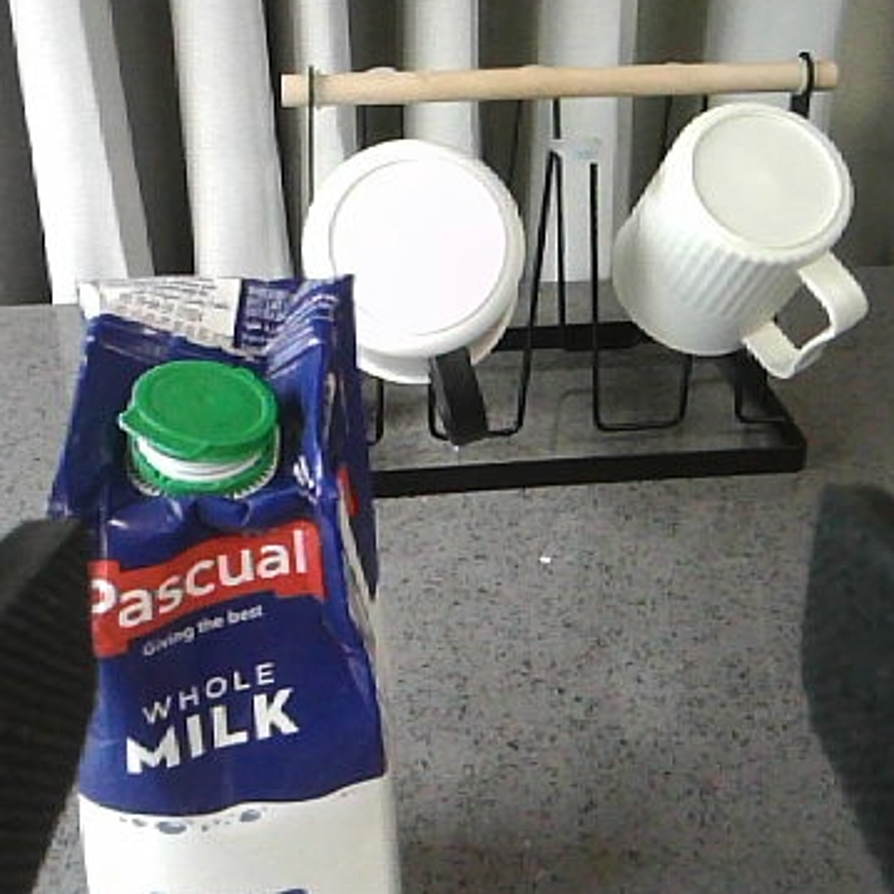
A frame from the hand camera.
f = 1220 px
The green cap sits 147 millimeters from the gripper's fingertips.
